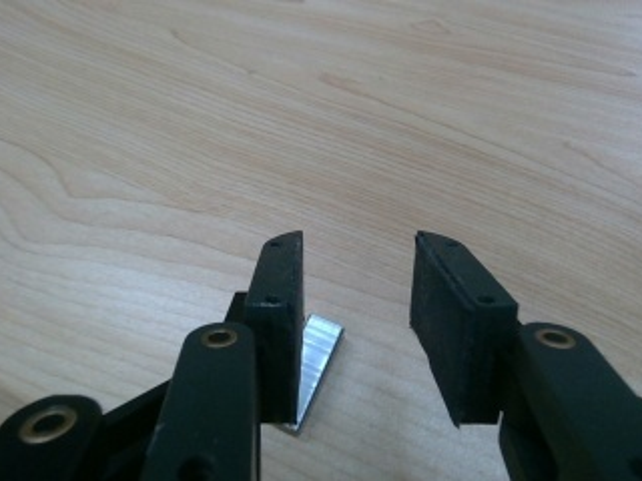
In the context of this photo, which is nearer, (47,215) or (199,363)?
(199,363)

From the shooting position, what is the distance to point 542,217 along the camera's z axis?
0.569 ft

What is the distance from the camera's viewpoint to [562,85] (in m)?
0.209

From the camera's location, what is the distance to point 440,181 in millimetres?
184

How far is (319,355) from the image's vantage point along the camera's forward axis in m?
0.140

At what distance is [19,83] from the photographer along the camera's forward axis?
0.222 meters

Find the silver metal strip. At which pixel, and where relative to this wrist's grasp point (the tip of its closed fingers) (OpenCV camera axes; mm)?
(319, 353), offset (-9, 30, 28)

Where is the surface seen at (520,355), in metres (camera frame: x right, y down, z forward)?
(0.031, 0.018, 0.068)

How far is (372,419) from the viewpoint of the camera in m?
0.139

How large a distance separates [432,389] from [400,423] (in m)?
0.015

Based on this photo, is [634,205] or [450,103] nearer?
[634,205]

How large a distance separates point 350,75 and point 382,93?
0.020 metres

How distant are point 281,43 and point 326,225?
0.115 metres

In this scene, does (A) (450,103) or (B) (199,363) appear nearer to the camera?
(B) (199,363)

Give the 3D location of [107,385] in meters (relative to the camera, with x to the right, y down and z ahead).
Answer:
(-0.072, 0.049, 0.147)

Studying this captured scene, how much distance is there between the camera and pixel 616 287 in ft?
0.519

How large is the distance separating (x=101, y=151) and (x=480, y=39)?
0.197 meters

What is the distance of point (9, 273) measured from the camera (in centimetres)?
16.9
